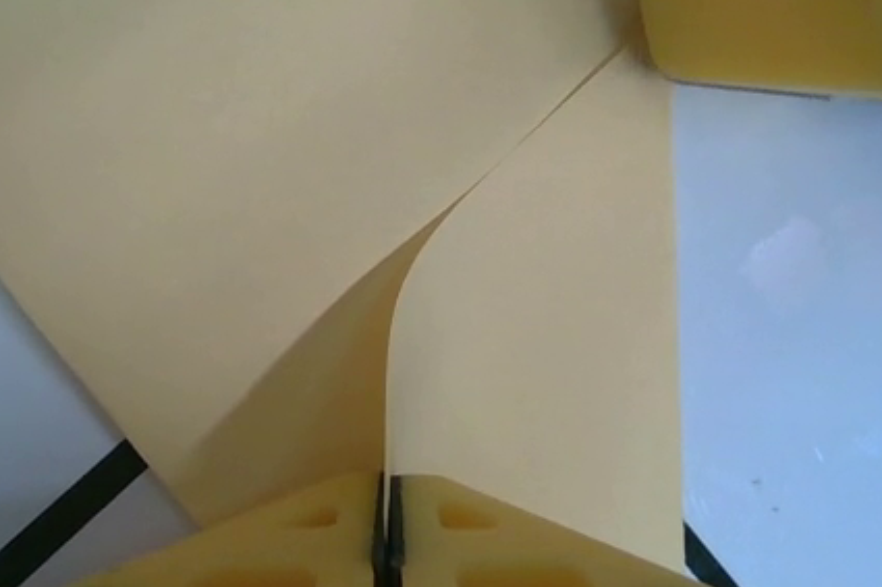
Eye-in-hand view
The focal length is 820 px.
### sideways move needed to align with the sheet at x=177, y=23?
Maybe 2.5cm to the left.

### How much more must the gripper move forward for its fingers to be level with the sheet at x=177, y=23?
2.8cm along the approach axis.

